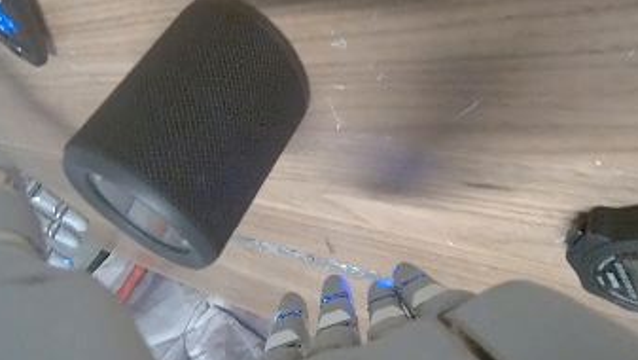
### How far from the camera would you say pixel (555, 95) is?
171 millimeters.

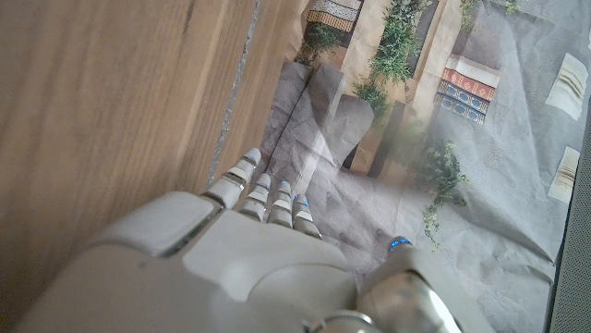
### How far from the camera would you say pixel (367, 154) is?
542 millimeters.

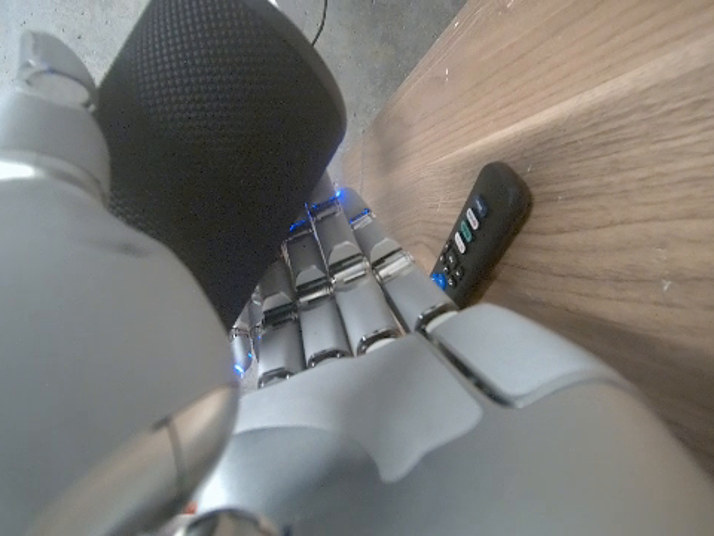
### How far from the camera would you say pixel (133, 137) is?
77 millimeters.

